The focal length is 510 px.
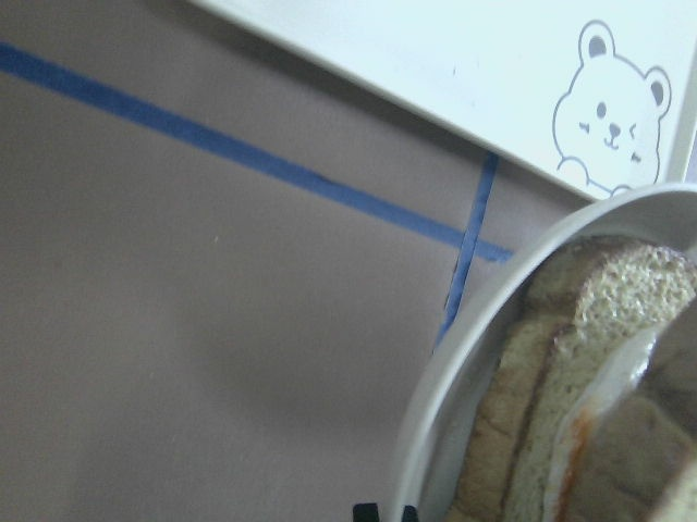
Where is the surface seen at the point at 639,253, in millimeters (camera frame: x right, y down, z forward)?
(95, -3, 166)

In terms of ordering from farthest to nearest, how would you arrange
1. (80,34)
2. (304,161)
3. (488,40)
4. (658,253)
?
(488,40) > (304,161) > (80,34) > (658,253)

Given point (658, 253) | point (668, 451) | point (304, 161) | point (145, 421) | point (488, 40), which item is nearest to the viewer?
point (668, 451)

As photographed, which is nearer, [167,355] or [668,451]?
[668,451]

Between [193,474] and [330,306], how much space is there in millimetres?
102

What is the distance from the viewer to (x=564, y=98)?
0.317 metres

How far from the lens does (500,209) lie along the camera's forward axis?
1.002 ft

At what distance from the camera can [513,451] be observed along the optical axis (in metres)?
0.152

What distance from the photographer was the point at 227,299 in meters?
0.236

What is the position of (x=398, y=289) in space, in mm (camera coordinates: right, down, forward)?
(27, 14, 278)

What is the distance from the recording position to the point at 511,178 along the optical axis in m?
0.306

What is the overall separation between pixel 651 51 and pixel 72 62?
362 mm

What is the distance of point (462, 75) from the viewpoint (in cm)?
28.0

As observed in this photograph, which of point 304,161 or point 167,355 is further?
point 304,161

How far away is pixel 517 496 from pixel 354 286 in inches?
5.47

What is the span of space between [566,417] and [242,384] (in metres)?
0.151

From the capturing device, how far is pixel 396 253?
0.904ft

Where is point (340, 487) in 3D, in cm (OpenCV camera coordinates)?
(-0.5, 12.1, 27.3)

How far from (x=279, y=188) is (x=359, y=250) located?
54 mm

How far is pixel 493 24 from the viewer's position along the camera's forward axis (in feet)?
0.942

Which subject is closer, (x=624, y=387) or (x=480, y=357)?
(x=624, y=387)

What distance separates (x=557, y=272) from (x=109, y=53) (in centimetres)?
19.1

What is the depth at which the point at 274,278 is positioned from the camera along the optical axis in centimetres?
24.6
